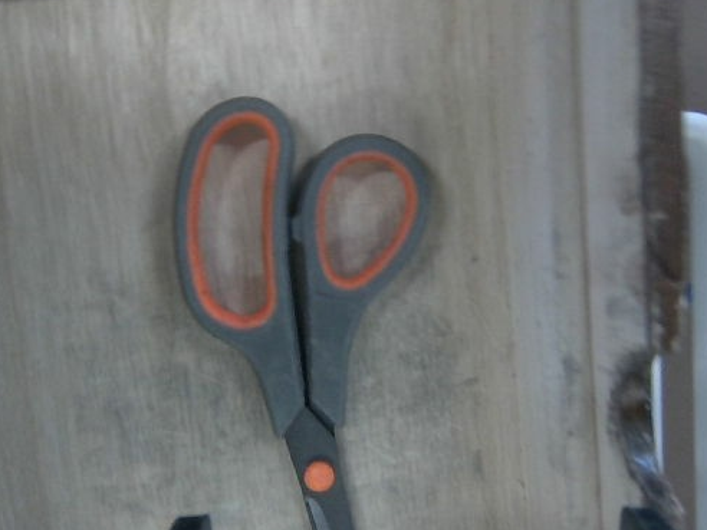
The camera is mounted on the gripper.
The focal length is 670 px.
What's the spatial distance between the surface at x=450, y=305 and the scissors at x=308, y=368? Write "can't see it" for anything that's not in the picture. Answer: 5.2 cm.
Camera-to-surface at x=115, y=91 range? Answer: 20.3 cm.
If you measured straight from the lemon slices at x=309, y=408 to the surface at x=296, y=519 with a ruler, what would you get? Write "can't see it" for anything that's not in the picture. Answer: can't see it
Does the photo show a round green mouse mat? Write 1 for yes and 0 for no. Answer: 0
